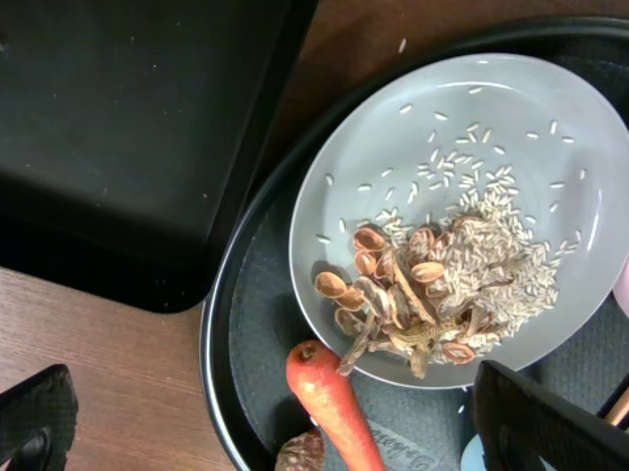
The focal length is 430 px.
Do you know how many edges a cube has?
Twelve edges
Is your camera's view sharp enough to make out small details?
Yes, the image is fairly sharp, and even individual small grains can be seen.
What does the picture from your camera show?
It shows a grey dish of rice-like grains and brown shells on a round black tray, with a carrot beside it and another black tray on a wooden surface.
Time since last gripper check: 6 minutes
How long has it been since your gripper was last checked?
It has been 6 minutes since the last gripper check.
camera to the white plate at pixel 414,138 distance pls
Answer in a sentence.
From the viewpoint of this photo, the white plate at pixel 414,138 is 22.4 centimetres away.
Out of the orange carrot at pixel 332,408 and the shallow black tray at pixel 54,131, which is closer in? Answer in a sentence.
Looking at the orange carrot at pixel 332,408 and the shallow black tray at pixel 54,131, the camera sits closer to the shallow black tray.
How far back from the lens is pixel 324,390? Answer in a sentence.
The estimated depth of pixel 324,390 from the camera is 24.6 centimetres.
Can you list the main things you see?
Bowl of grains and shells, carrot, black trays, wooden surface
